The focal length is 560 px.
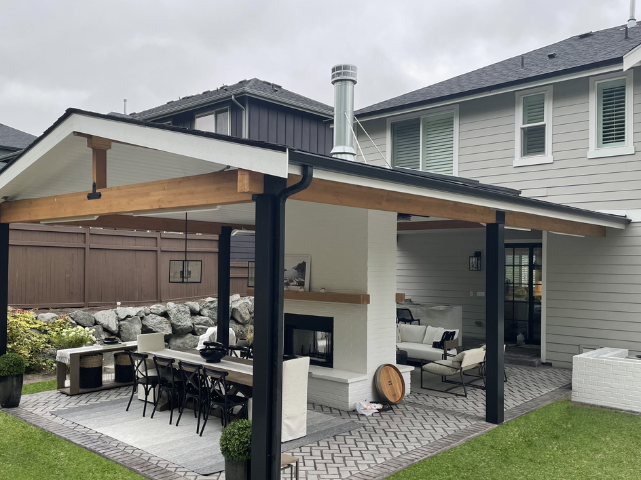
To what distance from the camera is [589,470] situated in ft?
18.4

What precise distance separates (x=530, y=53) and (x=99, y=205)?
11.0m

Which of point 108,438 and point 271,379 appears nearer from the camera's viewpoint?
point 271,379

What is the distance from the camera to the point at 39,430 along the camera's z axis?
6.38m

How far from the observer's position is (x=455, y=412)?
25.2 ft

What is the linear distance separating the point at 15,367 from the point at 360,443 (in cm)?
462

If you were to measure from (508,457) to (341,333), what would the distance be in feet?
9.45

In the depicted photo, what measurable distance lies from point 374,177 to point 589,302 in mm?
7189

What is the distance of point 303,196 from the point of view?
463cm

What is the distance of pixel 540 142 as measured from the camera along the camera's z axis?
440 inches

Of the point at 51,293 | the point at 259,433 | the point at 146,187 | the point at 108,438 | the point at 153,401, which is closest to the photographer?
the point at 259,433

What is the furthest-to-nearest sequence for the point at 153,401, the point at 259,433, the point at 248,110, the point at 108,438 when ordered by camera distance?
the point at 248,110 → the point at 153,401 → the point at 108,438 → the point at 259,433

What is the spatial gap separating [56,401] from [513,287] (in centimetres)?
964

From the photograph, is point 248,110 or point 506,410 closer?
point 506,410

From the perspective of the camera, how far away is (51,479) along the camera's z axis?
16.2ft

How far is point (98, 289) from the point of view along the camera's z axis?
12.1 metres

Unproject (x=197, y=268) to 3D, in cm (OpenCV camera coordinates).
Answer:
(-179, 41, 812)

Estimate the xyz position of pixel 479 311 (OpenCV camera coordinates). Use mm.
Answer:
(3639, 1651, 13130)

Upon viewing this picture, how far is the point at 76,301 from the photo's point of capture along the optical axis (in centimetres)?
1173

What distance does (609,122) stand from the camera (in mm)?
10294

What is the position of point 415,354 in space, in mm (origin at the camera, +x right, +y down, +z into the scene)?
(1623, 1958, 9679)

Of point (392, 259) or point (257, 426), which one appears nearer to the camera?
point (257, 426)

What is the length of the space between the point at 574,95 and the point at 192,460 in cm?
915
